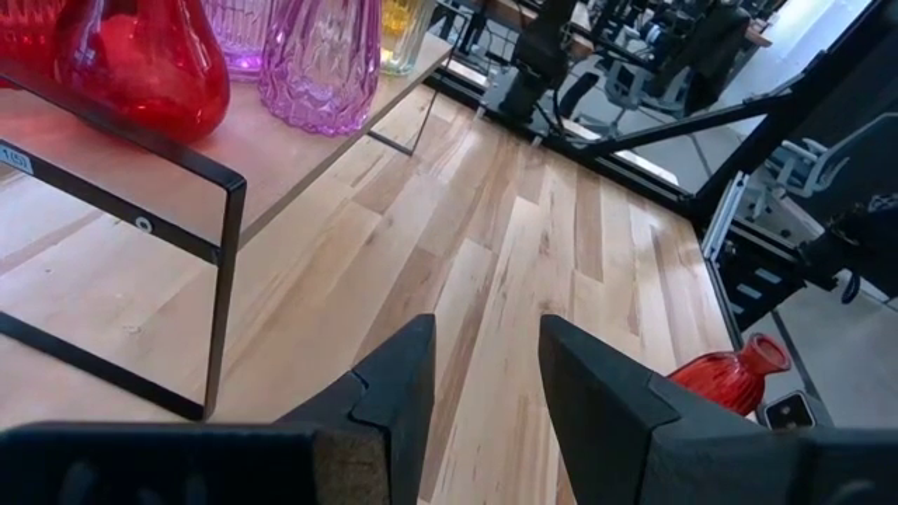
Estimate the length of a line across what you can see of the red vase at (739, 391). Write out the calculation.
Physical size ≈ 5.6 cm
Endpoints: (721, 353), (750, 412)
Size in pixels = √((750 - 721)² + (412 - 353)²) = 66 px
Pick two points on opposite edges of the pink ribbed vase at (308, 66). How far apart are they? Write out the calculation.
Physical size ≈ 6.6 cm
Endpoints: (263, 65), (378, 68)
Size in pixels = √((378 - 263)² + (68 - 65)²) = 115 px
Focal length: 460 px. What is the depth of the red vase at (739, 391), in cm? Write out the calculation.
Distance from the camera = focal length · physical size / size in pixels = 460 · 5.6 / 66 = 39.0 cm
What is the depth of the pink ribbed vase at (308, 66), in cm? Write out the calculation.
Distance from the camera = focal length · physical size / size in pixels = 460 · 6.6 / 115 = 26.4 cm
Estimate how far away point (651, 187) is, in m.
0.791
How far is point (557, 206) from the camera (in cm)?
64.2
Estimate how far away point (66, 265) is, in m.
0.308
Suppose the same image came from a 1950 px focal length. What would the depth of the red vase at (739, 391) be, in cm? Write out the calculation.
Distance from the camera = focal length · physical size / size in pixels = 1950 · 5.6 / 66 = 165.5 cm
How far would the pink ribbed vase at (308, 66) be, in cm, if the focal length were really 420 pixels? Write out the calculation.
Distance from the camera = focal length · physical size / size in pixels = 420 · 6.6 / 115 = 24.1 cm
